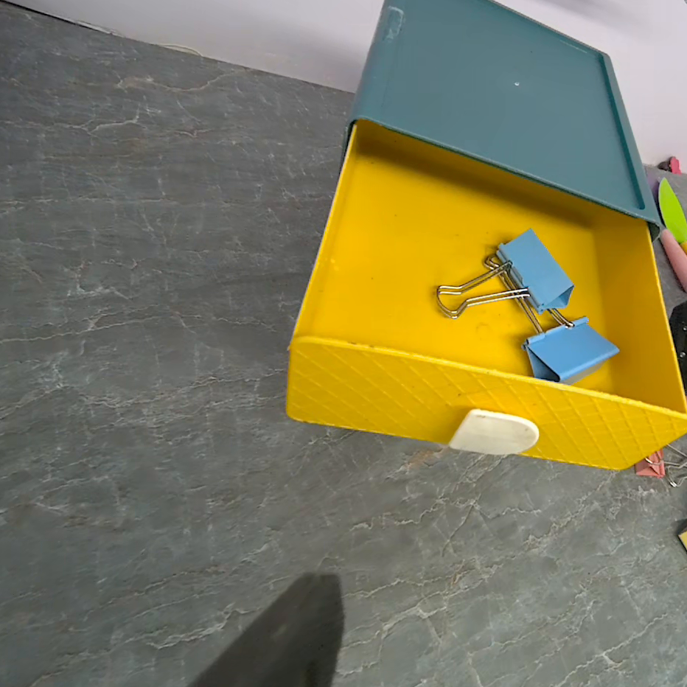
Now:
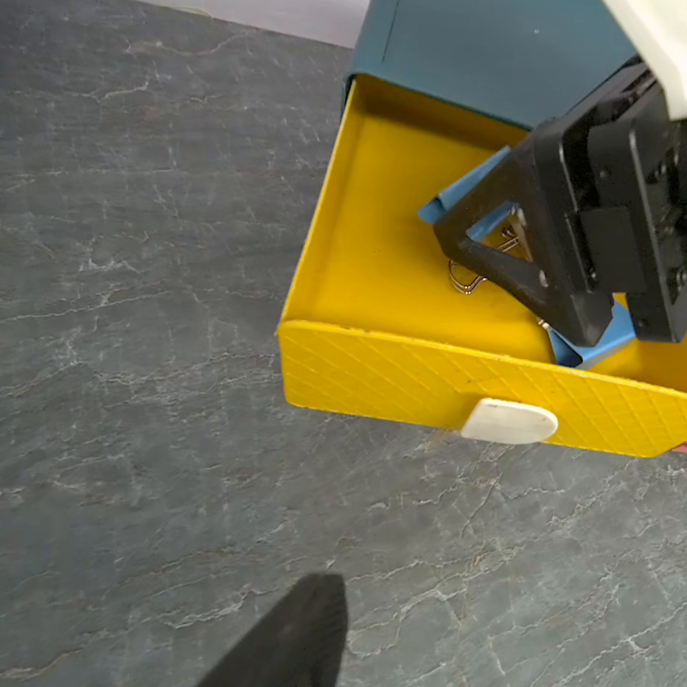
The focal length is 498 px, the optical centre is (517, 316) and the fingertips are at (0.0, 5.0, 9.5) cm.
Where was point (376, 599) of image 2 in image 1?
[358, 617]
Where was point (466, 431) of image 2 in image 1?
[455, 442]
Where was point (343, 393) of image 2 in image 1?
[342, 406]
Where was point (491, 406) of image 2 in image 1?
[479, 417]
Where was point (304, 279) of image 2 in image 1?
[311, 301]
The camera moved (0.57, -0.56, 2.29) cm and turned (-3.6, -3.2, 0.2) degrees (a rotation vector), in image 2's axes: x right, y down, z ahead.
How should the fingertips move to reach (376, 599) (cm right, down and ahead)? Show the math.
Match in image 1: (358, 617)
Lens distortion: small
Corrected for the turn = (358, 617) rotated by (3.6, 3.2, -0.2) degrees = (394, 572)
Parallax in y = 572 - 599 = -27 px
Pixels from centre = 572 - 316 = 256 px
Depth = (focal length × move down - pixels from centre × move ahead) / parallax = (498 × (-0.56) - 256 × 2.29) / (-27) = (-278.88 - 586.24) / (-27) = -865.12 / (-27) = 32.0 cm
Right of the camera ≈ -9.1 cm
Down from the camera ≈ 17.1 cm
Offset = (right, down, depth) - fingertips = (-9.1, 17.1, 32.0) - (0.0, 5.0, 9.5) = (-9.1, 12.1, 22.5) cm
Would closing now pinch that exact spot? no
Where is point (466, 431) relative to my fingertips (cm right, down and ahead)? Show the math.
Match in image 1: (455, 442)
Lens distortion: small, but non-square pixels can throw off triangulation
Depth ≈ 21.1 cm
Right of the camera ≈ -2.2 cm
Down from the camera ≈ 4.6 cm
Offset = (right, down, depth) - fingertips = (-2.2, 4.6, 21.1) - (0.0, 5.0, 9.5) = (-2.2, -0.4, 11.6) cm
Would closing now pinch that exact spot? no
